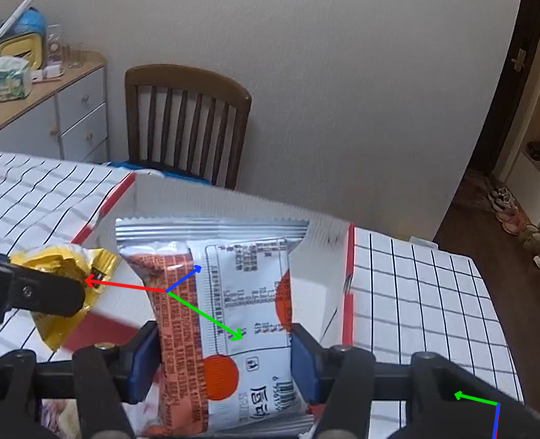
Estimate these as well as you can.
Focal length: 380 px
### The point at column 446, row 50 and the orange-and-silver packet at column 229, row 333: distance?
118.8 centimetres

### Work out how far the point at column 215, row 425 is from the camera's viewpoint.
11.1 centimetres

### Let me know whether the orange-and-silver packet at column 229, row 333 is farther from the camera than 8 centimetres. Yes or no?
yes

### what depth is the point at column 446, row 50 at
100.5 centimetres

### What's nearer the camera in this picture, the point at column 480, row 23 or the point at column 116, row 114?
the point at column 480, row 23

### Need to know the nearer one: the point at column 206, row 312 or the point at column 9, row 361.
the point at column 9, row 361

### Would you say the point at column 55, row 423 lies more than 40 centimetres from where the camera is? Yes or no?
no

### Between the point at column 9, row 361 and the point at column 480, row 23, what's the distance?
129.0 centimetres

